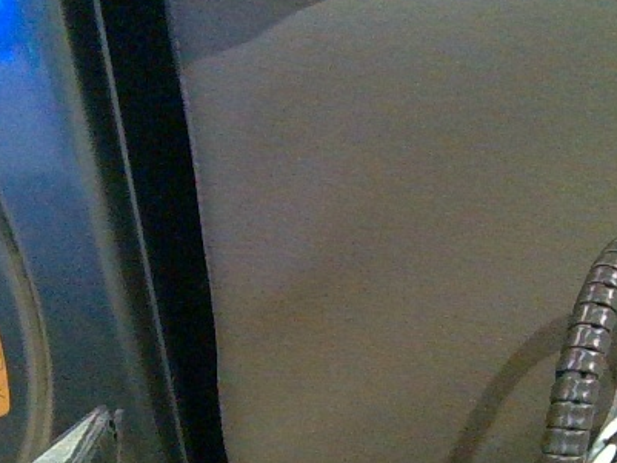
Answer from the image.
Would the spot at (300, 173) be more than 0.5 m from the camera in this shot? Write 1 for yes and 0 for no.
0
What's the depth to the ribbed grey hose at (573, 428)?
Looks like 0.15 m.
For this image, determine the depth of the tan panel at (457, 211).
That's 0.26 m.
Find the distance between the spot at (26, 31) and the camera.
0.22 m.
